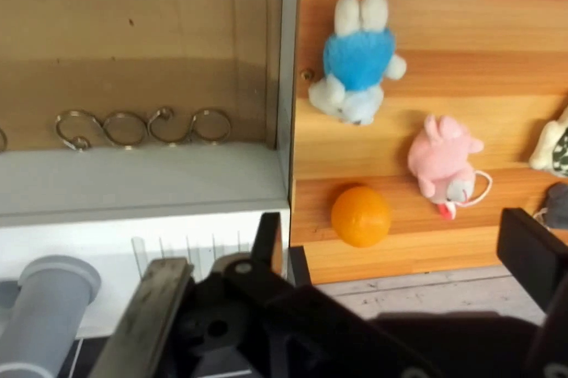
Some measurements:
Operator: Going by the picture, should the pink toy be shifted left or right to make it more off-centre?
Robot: right
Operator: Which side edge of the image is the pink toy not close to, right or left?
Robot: left
